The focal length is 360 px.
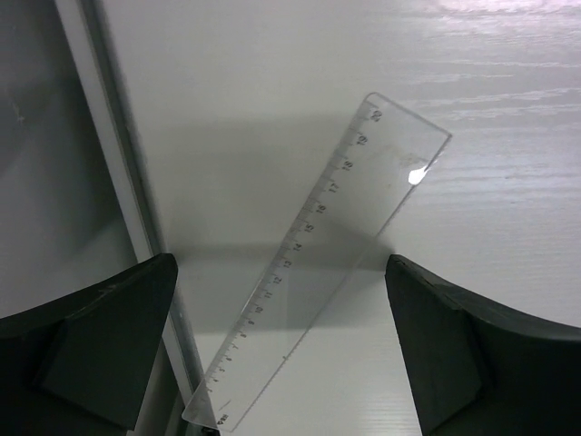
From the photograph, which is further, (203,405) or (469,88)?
(203,405)

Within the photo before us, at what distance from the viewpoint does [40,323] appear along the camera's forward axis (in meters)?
0.08

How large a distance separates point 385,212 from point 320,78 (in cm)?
5.7

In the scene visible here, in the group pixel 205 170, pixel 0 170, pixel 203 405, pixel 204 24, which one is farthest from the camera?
pixel 203 405

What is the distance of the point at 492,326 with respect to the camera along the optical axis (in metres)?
0.07

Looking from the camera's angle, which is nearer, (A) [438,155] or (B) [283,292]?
(A) [438,155]

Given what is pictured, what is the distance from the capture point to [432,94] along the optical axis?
0.384 ft

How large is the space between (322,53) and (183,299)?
0.12 m

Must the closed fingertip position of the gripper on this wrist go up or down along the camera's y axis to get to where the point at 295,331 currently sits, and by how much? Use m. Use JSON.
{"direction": "down", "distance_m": 0.038}

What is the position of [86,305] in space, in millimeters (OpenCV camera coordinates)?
(-53, 21, 90)

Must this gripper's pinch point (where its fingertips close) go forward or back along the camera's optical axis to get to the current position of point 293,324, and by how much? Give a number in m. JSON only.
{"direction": "forward", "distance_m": 0.025}

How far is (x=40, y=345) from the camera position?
7.1 cm

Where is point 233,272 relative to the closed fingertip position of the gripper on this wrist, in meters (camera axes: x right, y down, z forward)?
(-0.021, 0.006, 0.009)

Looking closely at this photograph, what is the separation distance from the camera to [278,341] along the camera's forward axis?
0.18m

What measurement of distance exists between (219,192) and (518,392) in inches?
4.36

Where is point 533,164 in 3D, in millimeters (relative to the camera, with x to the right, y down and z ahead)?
(88, -21, 129)

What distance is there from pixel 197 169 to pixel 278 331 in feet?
0.30

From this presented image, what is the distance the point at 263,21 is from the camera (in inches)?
4.23

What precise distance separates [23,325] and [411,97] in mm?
124

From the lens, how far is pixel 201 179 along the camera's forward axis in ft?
0.44

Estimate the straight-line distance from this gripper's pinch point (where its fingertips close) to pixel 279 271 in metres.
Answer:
0.009

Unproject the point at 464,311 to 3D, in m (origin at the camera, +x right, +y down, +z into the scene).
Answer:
(0.041, 0.021, 0.084)

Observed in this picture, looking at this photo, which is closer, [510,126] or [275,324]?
[510,126]

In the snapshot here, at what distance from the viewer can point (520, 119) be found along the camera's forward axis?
120 millimetres

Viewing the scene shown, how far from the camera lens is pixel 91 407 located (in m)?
0.09

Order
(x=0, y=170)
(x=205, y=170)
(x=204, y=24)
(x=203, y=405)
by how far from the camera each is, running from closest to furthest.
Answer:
1. (x=204, y=24)
2. (x=205, y=170)
3. (x=0, y=170)
4. (x=203, y=405)

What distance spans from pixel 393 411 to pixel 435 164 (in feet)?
0.51
